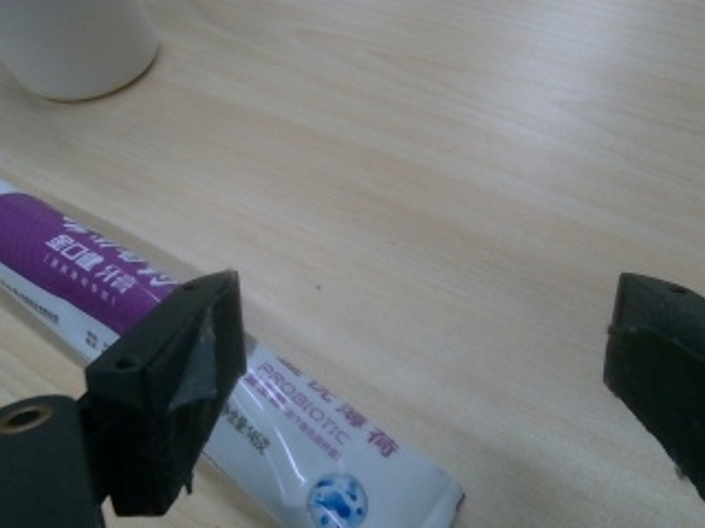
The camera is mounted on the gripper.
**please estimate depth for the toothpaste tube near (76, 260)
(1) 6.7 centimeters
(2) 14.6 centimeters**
2

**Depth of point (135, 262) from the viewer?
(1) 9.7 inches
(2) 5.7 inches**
2

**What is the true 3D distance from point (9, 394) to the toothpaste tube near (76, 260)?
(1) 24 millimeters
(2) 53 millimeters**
2

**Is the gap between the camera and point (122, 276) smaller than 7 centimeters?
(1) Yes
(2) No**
2

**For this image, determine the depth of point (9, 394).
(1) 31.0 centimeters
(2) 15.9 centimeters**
2

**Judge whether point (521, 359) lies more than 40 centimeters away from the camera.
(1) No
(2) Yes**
1

